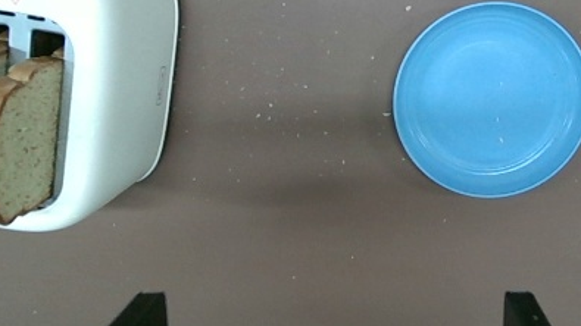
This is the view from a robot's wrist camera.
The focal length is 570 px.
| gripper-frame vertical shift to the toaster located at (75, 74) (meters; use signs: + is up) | 0.050 |
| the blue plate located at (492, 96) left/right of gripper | right |
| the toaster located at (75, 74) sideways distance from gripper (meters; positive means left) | 0.210 |
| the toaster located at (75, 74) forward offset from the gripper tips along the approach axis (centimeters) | 25.9 |
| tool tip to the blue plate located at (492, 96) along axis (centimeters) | 42.3 |
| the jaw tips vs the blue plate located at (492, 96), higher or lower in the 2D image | lower |
